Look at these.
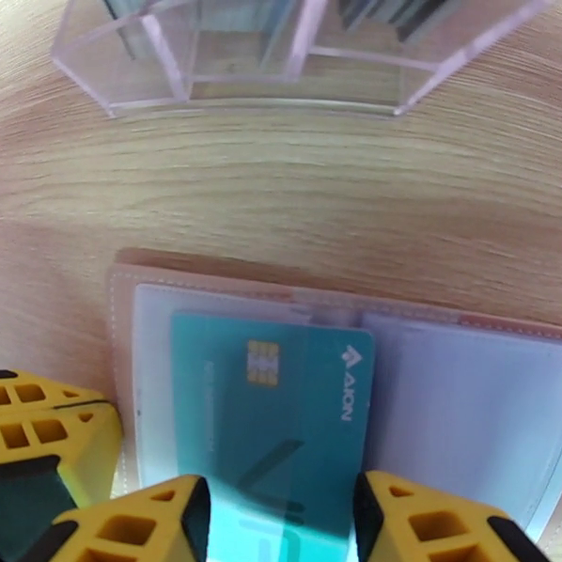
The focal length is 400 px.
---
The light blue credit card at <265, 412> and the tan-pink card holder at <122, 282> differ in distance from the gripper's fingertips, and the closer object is the light blue credit card.
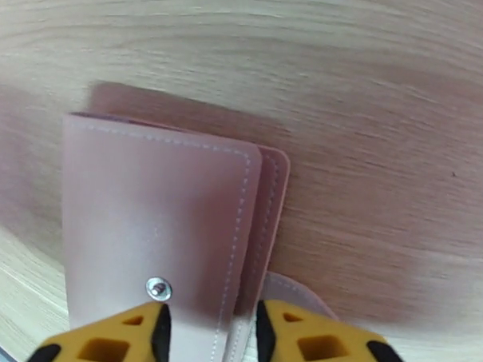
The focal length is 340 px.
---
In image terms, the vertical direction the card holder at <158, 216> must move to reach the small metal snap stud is down.
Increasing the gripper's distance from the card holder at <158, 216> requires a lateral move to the right.
